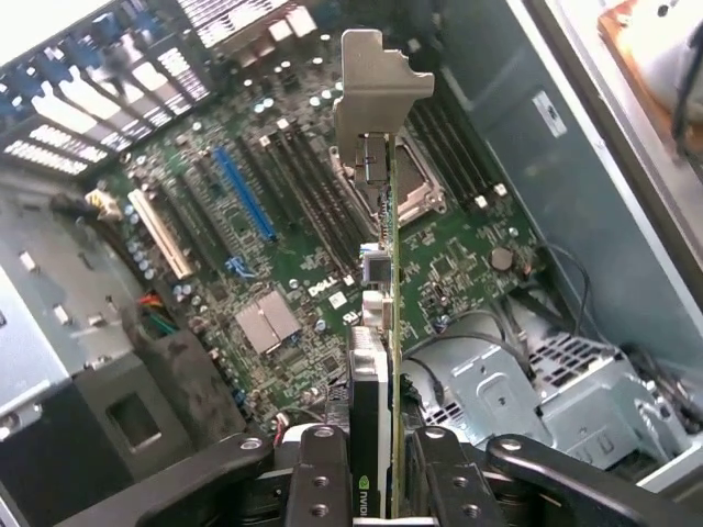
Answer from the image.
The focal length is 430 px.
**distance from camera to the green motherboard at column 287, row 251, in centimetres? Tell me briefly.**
In camera coordinates, the green motherboard at column 287, row 251 has a depth of 38.9 centimetres.

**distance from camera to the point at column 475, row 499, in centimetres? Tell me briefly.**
In camera coordinates, the point at column 475, row 499 has a depth of 7.7 centimetres.

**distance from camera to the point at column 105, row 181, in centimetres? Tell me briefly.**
In camera coordinates, the point at column 105, row 181 has a depth of 38.4 centimetres.

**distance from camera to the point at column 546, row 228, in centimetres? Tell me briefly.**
In camera coordinates, the point at column 546, row 228 has a depth of 37.4 centimetres.

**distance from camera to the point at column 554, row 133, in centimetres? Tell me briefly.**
In camera coordinates, the point at column 554, row 133 has a depth of 28.9 centimetres.

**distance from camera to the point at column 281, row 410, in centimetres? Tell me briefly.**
In camera coordinates, the point at column 281, row 410 has a depth of 39.0 centimetres.

